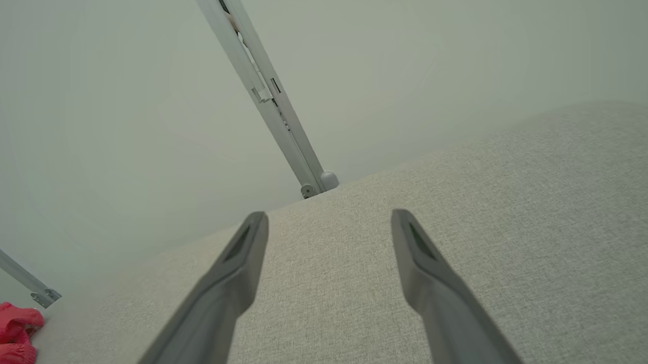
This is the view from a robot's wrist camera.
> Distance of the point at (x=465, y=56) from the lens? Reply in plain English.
Estimated at 0.649 m.
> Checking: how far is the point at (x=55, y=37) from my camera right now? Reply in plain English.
0.629 m or so.
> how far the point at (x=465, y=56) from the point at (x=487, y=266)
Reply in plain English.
That's roughly 0.535 m.
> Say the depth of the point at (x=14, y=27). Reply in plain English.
That's 0.617 m.
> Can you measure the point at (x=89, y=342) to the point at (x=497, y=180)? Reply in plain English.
Estimated: 0.547 m.
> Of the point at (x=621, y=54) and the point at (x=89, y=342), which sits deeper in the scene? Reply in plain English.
The point at (x=621, y=54).
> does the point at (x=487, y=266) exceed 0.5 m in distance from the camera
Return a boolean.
False
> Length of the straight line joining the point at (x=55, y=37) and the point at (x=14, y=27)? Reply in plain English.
It's about 0.087 m.
